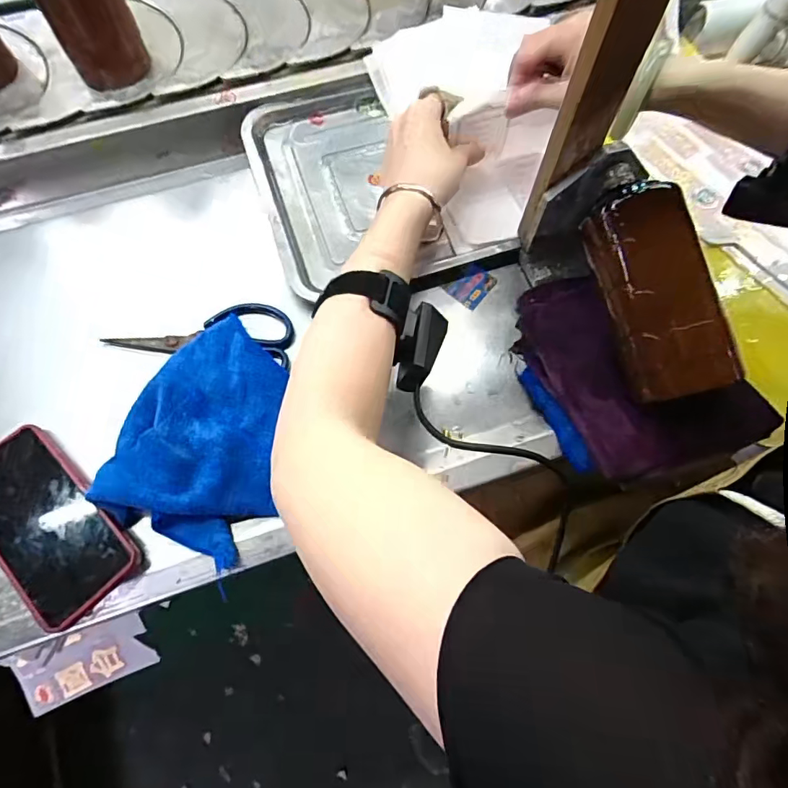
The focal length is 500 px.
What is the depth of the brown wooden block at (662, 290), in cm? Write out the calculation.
Edges: (620, 185), (691, 395)
Actual span ≈ 17.6 cm
Apparent span = √((691 − 620)² + (395 − 185)²) = 222 px
Depth = focal length × actual span ÷ apparent span = 500 × 17.6 ÷ 222 = 39.6 cm
